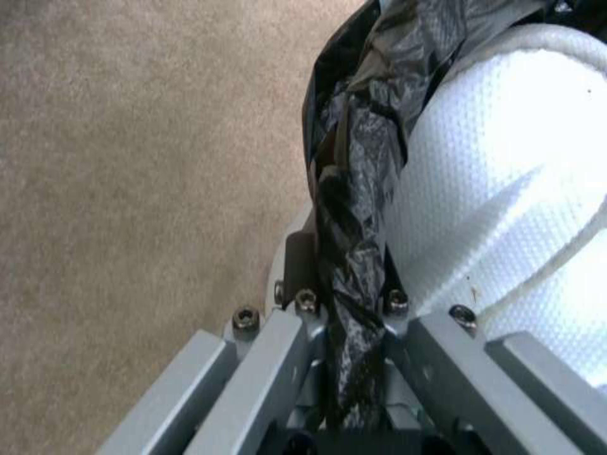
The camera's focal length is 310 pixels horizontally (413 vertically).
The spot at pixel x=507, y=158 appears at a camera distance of 132 mm.
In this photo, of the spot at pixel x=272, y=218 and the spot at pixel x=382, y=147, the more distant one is the spot at pixel x=272, y=218.
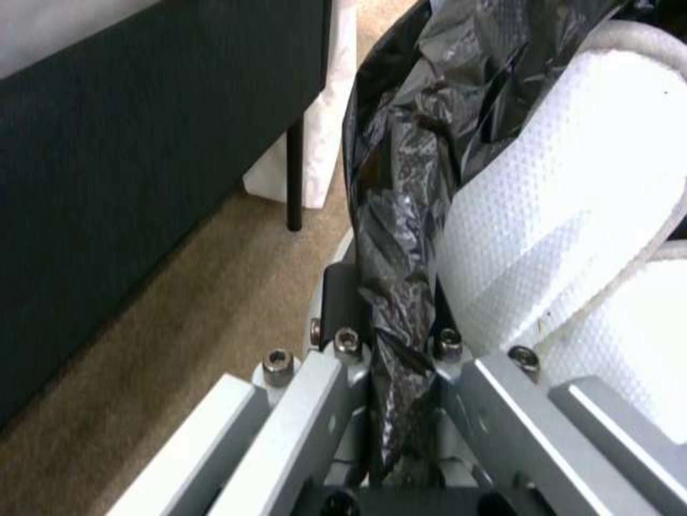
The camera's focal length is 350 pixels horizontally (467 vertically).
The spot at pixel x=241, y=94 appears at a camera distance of 309 mm.
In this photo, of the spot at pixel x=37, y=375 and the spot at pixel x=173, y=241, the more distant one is the spot at pixel x=173, y=241.
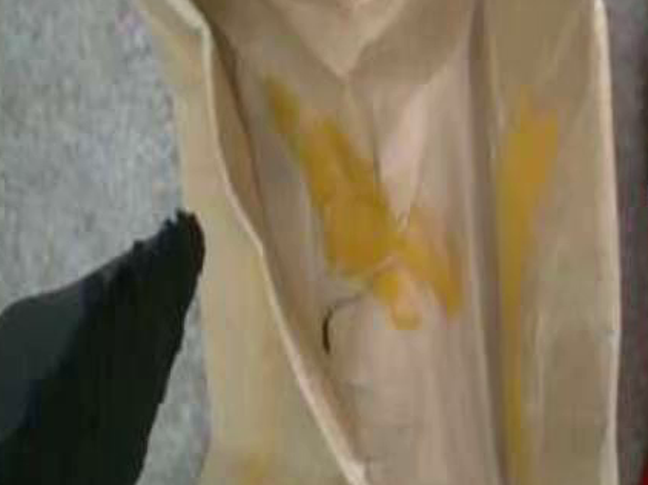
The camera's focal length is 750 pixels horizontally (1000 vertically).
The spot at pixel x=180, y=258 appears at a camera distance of 123 mm.
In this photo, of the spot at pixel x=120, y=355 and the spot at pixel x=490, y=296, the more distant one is the spot at pixel x=490, y=296.
